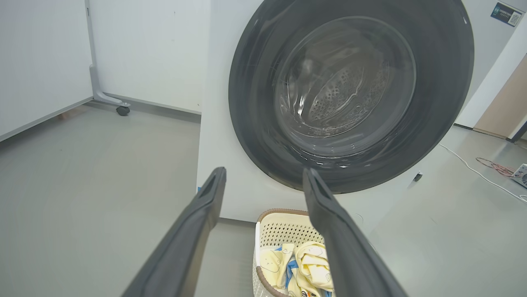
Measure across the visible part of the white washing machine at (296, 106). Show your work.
True span: about 51.4 cm
Endpoints: (203, 99), (454, 118)
Span in the image = sqrt((454 - 203)^2 + (118 - 99)^2) = 252 px
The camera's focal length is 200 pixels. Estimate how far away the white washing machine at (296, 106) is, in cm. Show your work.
Distance = focal length * true span / span in the image = 200 * 51.4 / 252 = 40.8 cm
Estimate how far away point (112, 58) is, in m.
0.960
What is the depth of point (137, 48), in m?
0.941
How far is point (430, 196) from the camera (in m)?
1.037
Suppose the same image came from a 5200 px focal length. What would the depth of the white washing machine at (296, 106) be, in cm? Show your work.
Distance = focal length * true span / span in the image = 5200 * 51.4 / 252 = 1060.6 cm
